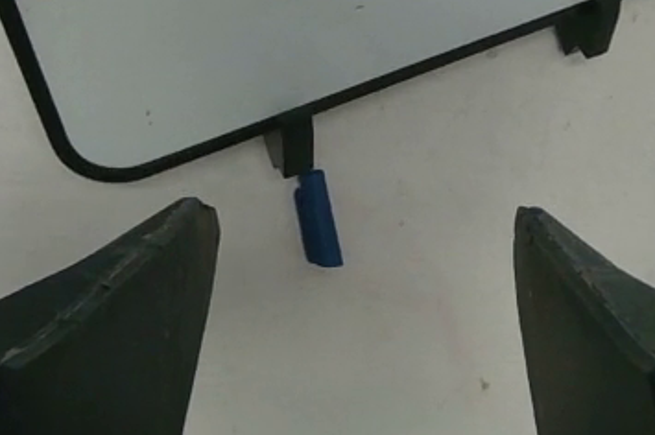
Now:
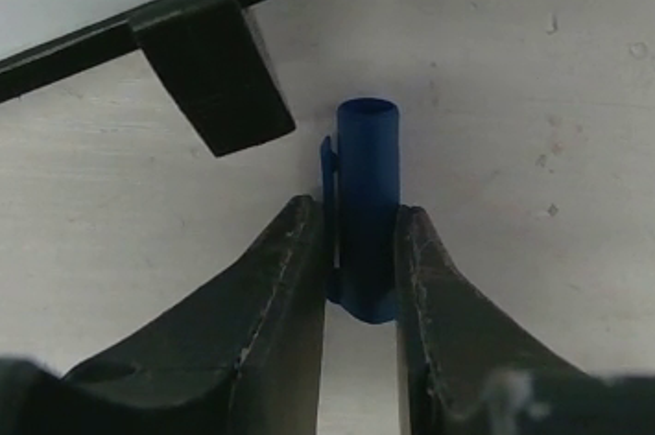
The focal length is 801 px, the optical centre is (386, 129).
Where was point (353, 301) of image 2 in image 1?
[324, 257]
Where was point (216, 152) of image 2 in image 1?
[288, 174]
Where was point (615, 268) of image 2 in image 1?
[429, 250]
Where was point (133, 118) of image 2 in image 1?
[226, 180]
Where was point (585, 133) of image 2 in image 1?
[412, 186]
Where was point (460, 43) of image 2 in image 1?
[361, 147]
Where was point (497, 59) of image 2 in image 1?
[376, 154]
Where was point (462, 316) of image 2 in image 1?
on the gripper
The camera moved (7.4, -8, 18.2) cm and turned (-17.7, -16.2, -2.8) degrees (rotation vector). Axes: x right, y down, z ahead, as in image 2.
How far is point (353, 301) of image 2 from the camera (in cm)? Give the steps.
Match in image 1: (324, 257)
Lens distortion: small
With the camera's turn undone = (324, 257) rotated by (17.7, 16.2, 2.8) degrees = (555, 8)
Disparity in y = 8 - 301 = -293 px
Pixels from centre = 8 - 129 = -121 px
Depth = (focal length × move down - pixels from centre × move ahead) / disparity = (801 × (-8) - (-121) × 18.2) / (-293) = (-6408 - (-2202.2)) / (-293) = -4205.8 / (-293) = 14.4 cm
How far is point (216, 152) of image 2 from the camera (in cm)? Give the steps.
Match in image 1: (288, 174)
Lens distortion: small
With the camera's turn undone = (288, 174) rotated by (17.7, 16.2, 2.8) degrees = (523, -79)
Disparity in x = 523 - 216 = 307 px
Pixels from centre = 523 - 386 = 137 px
Depth = (focal length × move right - pixels from centre × move ahead) / disparity = (801 × 7.4 - 137 × 18.2) / 307 = (5927.4 - 2493.4) / 307 = 3434 / 307 = 11.2 cm
